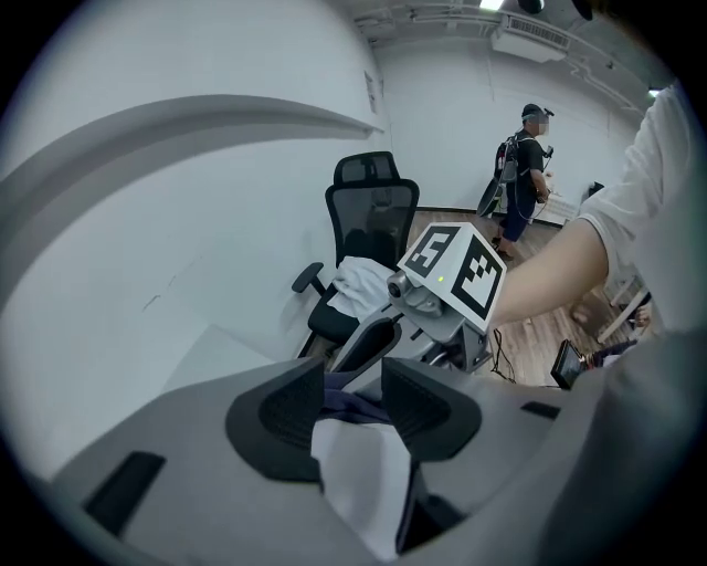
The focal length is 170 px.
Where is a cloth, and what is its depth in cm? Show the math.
Location: (359, 280)
Endpoints: (349, 315), (373, 259)
Size in pixels = sqrt((373 - 349)^2 + (315 - 259)^2) = 61 px
True size: about 34.2 cm
Depth = focal length * true size / size in pixels = 170 * 34.2 / 61 = 95.3 cm
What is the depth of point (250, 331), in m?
0.734
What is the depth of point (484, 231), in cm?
216.5
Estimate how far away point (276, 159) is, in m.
0.718
